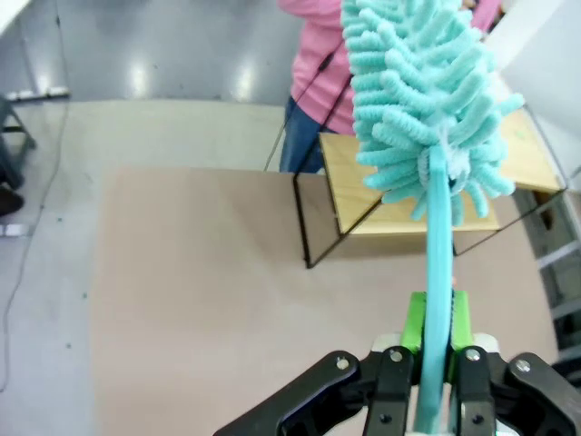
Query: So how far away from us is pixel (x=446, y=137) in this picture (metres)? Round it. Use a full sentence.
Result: The range from the camera to pixel (x=446, y=137) is 0.14 m.
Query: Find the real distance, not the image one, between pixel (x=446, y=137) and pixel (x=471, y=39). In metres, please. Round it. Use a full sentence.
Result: Pixel (x=471, y=39) lies at a distance from pixel (x=446, y=137) of about 0.07 m.
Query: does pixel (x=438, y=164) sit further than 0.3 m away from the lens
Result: no
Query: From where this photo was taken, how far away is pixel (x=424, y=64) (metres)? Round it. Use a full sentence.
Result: Measured from the camera, pixel (x=424, y=64) is 0.15 m away.
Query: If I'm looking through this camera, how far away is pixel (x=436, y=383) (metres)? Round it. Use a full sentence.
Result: Pixel (x=436, y=383) has a depth from the camera of 0.11 m.
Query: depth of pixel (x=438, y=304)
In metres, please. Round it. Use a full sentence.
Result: The camera sees pixel (x=438, y=304) at a depth of 0.12 m.
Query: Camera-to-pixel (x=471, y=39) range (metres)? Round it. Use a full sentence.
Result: Measured from the camera, pixel (x=471, y=39) is 0.14 m away.
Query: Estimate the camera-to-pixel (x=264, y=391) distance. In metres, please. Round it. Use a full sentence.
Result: Pixel (x=264, y=391) sits 0.53 m from the camera.
